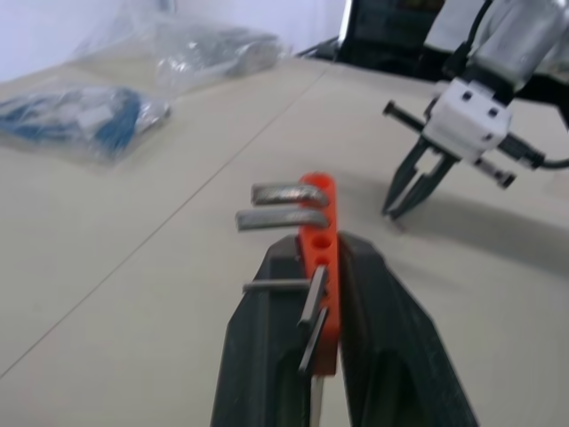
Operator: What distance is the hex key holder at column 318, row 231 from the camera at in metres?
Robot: 0.081 m
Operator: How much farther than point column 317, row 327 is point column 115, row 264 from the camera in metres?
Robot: 0.204 m
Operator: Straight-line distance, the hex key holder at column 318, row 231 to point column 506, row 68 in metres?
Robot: 0.255 m
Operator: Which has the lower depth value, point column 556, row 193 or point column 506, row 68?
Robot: point column 506, row 68
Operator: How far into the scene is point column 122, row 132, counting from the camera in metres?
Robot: 0.387 m
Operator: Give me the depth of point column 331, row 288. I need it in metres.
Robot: 0.074 m
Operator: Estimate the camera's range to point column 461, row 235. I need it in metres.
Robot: 0.315 m
